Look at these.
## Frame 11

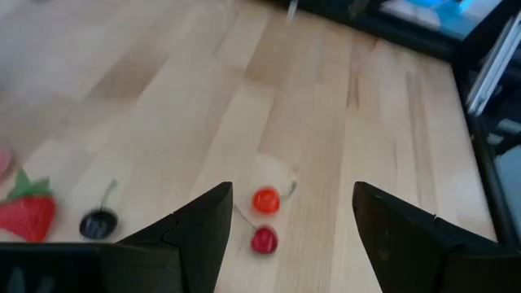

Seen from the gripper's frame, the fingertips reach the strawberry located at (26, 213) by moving 0.175 meters left, 0.049 meters down and 0.058 meters forward.
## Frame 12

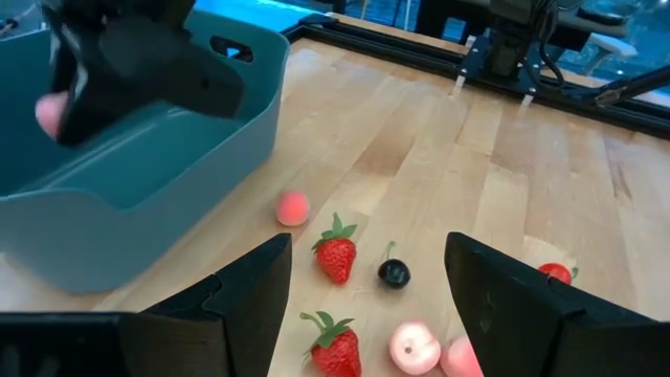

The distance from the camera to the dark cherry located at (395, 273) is 0.264 meters.
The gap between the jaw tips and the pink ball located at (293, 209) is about 0.199 meters.
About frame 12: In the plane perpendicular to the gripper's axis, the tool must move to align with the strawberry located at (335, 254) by 0.013 meters left and 0.082 meters down.
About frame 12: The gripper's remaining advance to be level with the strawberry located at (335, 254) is 0.137 meters.
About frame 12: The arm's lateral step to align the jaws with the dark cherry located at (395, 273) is 0.034 meters right.
